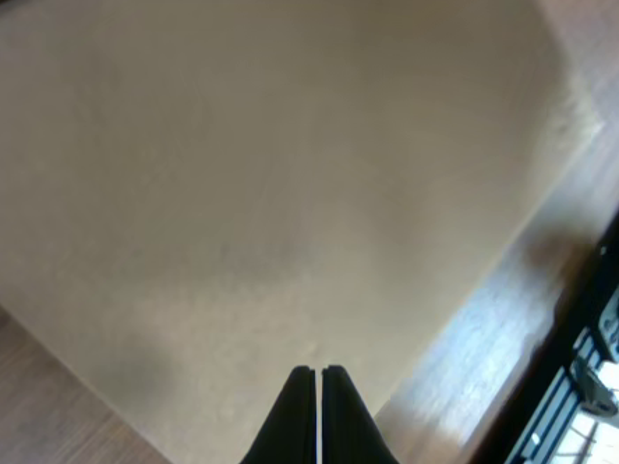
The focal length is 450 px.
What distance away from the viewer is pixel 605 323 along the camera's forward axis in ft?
1.28

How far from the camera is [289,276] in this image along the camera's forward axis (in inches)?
9.82

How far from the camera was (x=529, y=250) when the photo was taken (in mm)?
369

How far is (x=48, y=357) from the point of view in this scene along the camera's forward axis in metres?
0.20

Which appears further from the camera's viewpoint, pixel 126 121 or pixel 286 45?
pixel 286 45

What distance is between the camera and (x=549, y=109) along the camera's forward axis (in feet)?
1.21

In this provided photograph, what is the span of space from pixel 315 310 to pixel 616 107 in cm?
37.5

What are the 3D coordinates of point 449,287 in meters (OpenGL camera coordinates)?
(0.100, -0.040, -0.320)

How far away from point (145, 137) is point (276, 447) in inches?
6.92

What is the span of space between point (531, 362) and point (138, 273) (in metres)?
0.34

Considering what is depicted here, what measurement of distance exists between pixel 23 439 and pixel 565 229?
412 mm

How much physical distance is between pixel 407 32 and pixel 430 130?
64 mm

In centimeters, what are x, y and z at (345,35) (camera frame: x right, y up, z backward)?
(2.1, 11.4, -26.1)

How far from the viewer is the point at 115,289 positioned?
0.20m

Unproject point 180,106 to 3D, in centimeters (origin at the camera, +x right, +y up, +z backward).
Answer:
(-6.0, 5.9, -21.4)

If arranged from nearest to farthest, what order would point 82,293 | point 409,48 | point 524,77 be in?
1. point 82,293
2. point 409,48
3. point 524,77

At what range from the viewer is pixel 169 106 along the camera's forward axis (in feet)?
0.69

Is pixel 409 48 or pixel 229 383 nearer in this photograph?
pixel 229 383

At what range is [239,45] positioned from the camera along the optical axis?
0.23m

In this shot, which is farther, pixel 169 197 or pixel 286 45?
pixel 286 45

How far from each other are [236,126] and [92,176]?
0.235ft

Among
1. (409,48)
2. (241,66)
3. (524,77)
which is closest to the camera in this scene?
(241,66)

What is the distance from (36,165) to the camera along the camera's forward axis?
18.4cm
